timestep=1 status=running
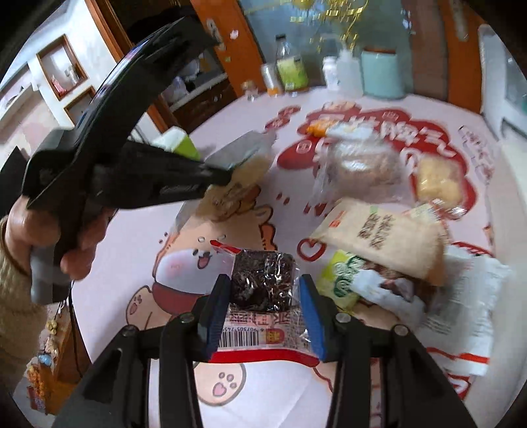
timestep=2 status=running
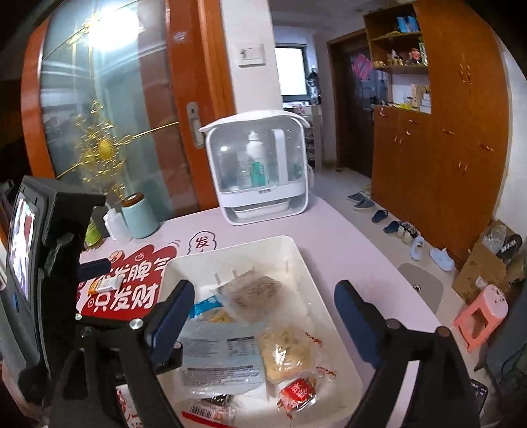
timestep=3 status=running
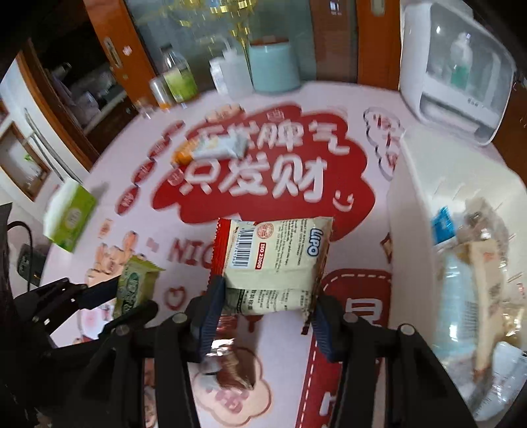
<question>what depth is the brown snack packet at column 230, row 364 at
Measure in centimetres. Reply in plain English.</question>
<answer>The estimated depth of the brown snack packet at column 230, row 364 from the camera is 14.4 centimetres.</answer>
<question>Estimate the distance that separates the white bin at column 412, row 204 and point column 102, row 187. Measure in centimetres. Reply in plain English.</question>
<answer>Taking depth into account, the white bin at column 412, row 204 and point column 102, row 187 are 55.4 centimetres apart.</answer>
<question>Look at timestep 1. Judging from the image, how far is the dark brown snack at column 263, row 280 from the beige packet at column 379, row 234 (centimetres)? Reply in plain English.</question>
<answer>The vector from the dark brown snack at column 263, row 280 to the beige packet at column 379, row 234 has a length of 11.1 centimetres.</answer>
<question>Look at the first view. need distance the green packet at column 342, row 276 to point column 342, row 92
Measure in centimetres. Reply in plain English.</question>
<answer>The real-world distance between the green packet at column 342, row 276 and point column 342, row 92 is approximately 49.5 centimetres.</answer>
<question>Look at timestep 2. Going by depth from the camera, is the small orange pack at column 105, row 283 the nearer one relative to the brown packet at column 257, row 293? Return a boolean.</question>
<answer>False</answer>
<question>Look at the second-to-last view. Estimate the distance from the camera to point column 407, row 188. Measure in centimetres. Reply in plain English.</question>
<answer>The distance from the camera to point column 407, row 188 is 148.1 centimetres.</answer>
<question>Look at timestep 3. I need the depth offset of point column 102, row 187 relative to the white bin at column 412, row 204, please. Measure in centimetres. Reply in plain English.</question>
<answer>The additional distance from the camera to point column 102, row 187, beyond the white bin at column 412, row 204, is 22.5 centimetres.</answer>
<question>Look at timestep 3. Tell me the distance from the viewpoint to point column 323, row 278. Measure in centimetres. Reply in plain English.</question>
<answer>From where the picture was taken, point column 323, row 278 is about 18.6 centimetres away.</answer>
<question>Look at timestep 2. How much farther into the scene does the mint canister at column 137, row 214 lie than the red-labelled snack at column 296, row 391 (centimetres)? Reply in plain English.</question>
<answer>Along the viewing axis, the mint canister at column 137, row 214 lies beyond the red-labelled snack at column 296, row 391 by 37.9 centimetres.</answer>
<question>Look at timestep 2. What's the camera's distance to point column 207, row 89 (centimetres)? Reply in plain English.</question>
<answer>The distance between the lens and point column 207, row 89 is 50.9 centimetres.</answer>
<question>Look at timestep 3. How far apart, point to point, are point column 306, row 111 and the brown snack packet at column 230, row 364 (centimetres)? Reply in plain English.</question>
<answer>The real-world distance between point column 306, row 111 and the brown snack packet at column 230, row 364 is approximately 40.7 centimetres.</answer>
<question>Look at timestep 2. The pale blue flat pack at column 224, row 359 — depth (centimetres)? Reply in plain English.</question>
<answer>The photo places the pale blue flat pack at column 224, row 359 at a depth of 22.2 centimetres.</answer>
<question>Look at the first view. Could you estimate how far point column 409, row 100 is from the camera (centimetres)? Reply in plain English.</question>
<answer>Point column 409, row 100 sits 33.5 centimetres from the camera.</answer>
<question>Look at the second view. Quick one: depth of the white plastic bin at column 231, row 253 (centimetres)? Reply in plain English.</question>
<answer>Along the camera's viewing axis, the white plastic bin at column 231, row 253 is 37.3 centimetres out.</answer>
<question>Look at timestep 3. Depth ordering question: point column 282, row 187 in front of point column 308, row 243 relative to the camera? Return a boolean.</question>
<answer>False</answer>
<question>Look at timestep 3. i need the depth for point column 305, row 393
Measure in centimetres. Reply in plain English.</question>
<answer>Seen from the camera, point column 305, row 393 lies at a depth of 13.3 centimetres.</answer>
